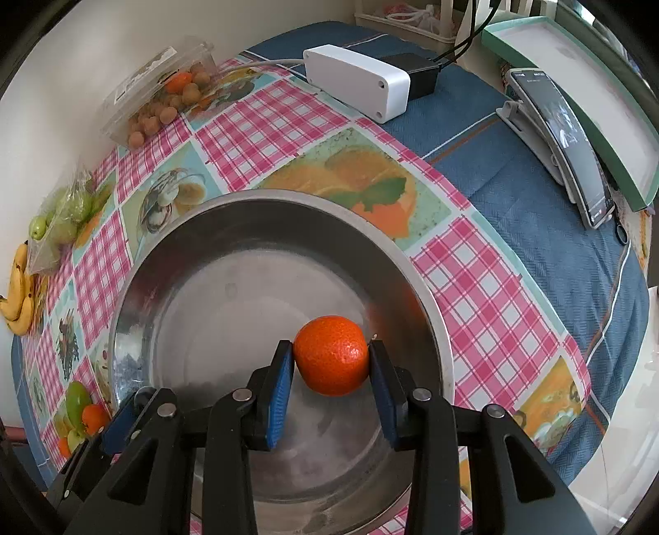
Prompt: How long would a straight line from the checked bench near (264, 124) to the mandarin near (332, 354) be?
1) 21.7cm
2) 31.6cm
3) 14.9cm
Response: 1

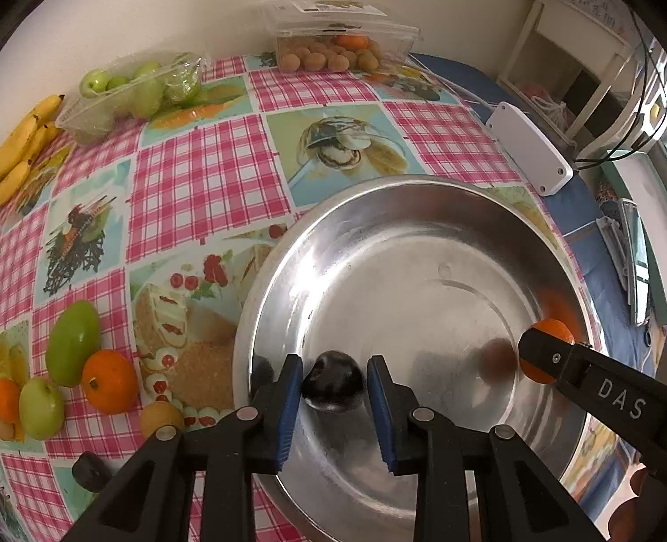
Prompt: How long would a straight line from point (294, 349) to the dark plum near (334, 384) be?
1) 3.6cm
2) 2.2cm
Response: 1

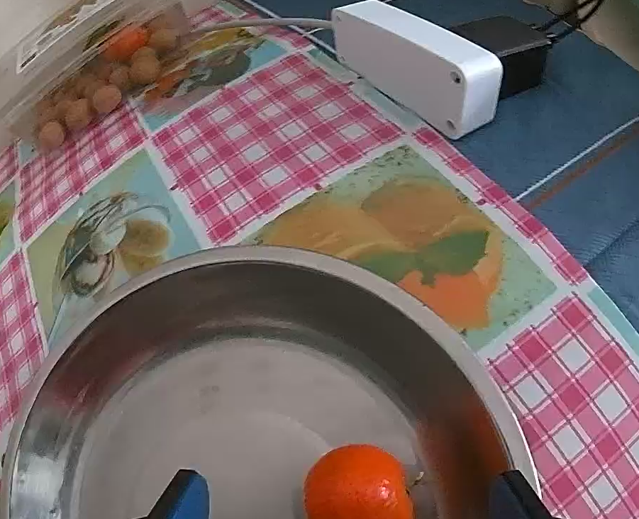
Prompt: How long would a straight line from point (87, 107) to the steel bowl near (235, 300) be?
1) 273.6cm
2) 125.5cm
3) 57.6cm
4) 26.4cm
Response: 4

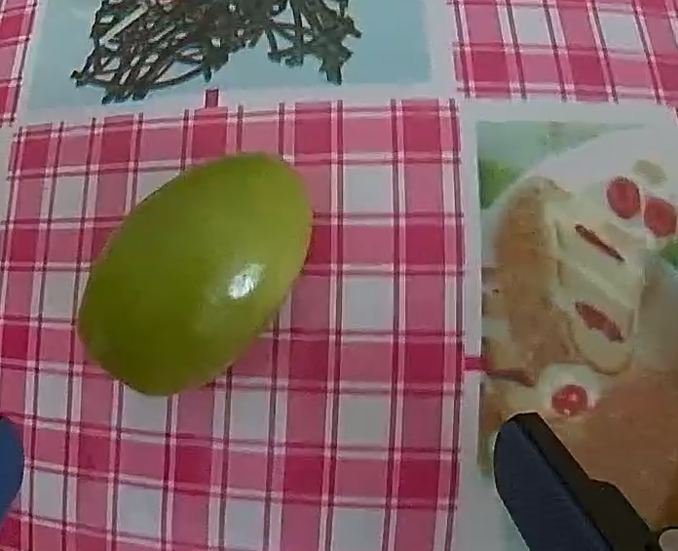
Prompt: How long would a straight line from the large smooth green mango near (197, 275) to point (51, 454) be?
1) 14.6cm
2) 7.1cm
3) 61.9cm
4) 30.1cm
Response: 2

